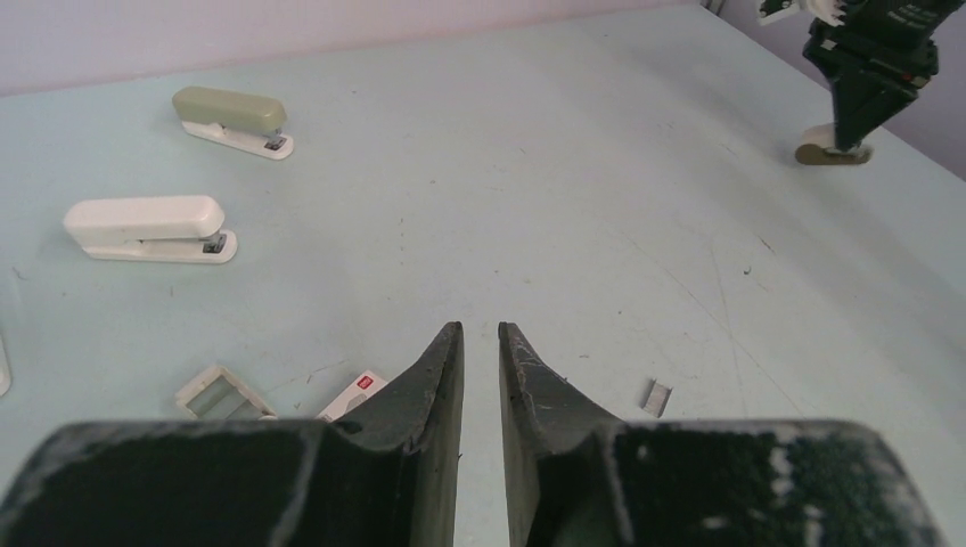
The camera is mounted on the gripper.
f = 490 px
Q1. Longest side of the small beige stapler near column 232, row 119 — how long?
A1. 10.3 cm

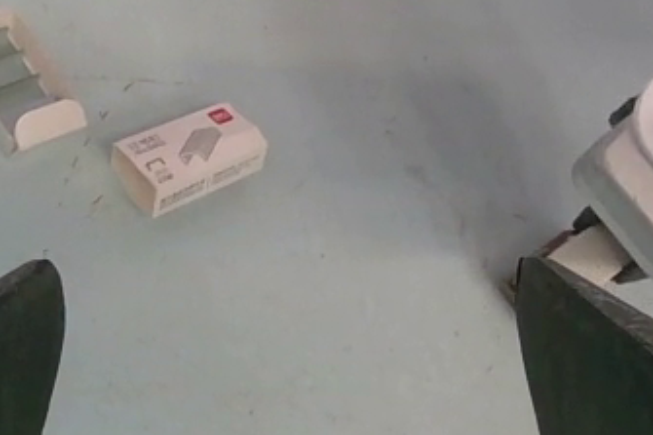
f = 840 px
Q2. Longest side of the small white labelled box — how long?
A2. 5.6 cm

